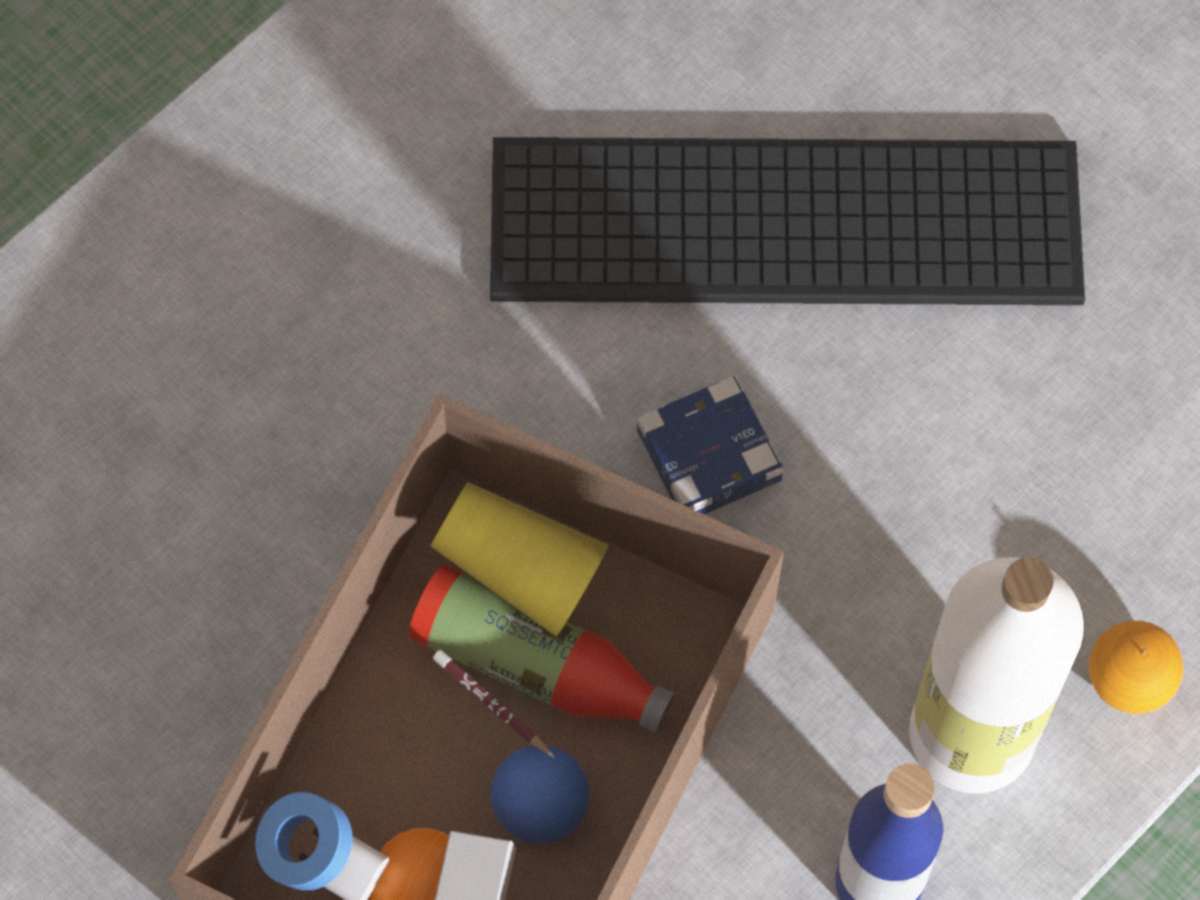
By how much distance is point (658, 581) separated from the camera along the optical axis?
2.340 metres

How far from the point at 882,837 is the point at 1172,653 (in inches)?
11.47

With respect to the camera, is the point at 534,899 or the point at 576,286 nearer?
the point at 534,899

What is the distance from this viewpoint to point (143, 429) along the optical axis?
2.384 metres

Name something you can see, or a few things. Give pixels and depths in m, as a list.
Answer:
- cup (520, 554): 2.220 m
- bottle (994, 673): 2.065 m

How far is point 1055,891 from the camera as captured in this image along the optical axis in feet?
7.416

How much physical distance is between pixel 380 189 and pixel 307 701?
0.416 metres

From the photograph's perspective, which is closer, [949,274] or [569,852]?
[569,852]

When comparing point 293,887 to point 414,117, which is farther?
point 414,117

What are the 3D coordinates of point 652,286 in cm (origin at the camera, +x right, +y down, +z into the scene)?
(3.8, -11.9, 241.3)

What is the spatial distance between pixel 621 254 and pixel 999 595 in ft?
1.658

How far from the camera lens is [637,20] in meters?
2.512

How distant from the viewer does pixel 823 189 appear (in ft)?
8.007

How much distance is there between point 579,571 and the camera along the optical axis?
7.279 ft

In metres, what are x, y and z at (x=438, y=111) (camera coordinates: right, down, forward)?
(-0.121, -0.254, 2.482)

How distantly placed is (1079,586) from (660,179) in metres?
0.429

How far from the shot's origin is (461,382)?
239.9 centimetres

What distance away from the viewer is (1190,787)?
2.936 m
